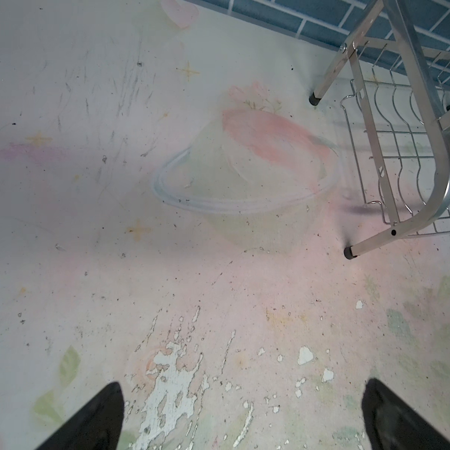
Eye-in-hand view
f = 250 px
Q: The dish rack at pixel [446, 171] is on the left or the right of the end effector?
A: Right
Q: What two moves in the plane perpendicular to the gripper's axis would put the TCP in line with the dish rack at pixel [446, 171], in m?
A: 0.17 meters to the right, then 0.04 meters up
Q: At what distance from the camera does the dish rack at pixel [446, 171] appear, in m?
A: 0.22 meters
